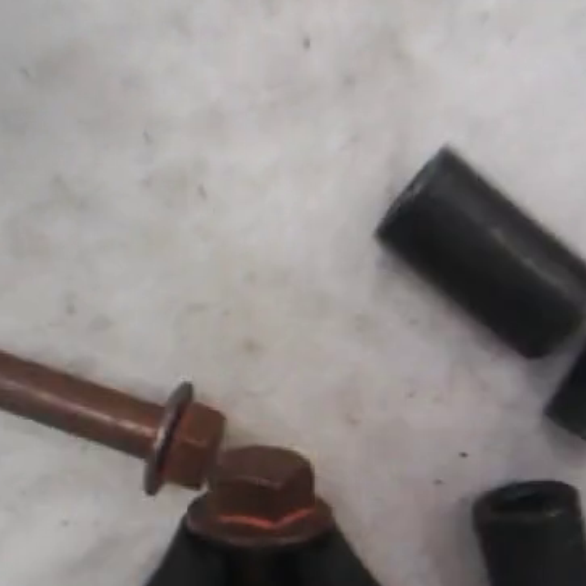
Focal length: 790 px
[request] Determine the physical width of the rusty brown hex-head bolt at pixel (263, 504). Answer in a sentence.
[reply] A grasp on the rusty brown hex-head bolt at pixel (263, 504) requires a jaw opening of about 1.6 cm.
